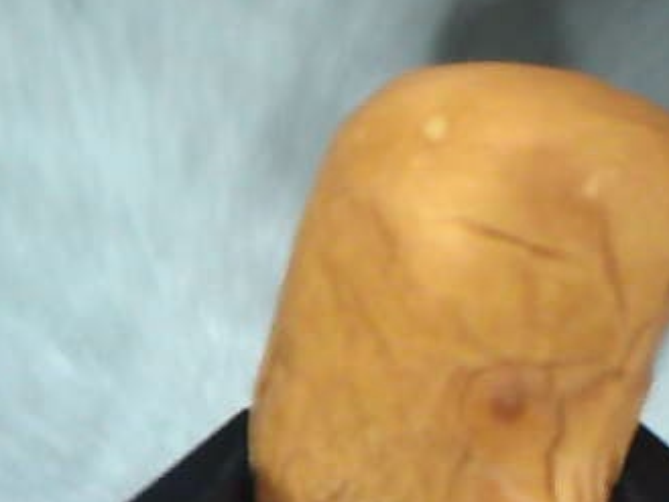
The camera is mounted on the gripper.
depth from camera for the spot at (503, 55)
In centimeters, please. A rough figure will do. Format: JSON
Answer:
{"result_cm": 14}
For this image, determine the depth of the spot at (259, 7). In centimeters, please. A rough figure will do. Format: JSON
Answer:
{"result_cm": 15}
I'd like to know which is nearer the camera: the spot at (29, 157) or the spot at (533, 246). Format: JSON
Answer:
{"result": "spot at (533, 246)"}
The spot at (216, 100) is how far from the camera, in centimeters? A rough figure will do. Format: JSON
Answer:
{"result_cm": 16}
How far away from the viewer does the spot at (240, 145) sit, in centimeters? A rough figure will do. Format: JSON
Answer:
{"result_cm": 16}
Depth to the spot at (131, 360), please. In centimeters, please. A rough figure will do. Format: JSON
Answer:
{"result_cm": 18}
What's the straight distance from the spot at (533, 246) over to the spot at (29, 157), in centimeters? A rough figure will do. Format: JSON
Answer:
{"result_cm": 11}
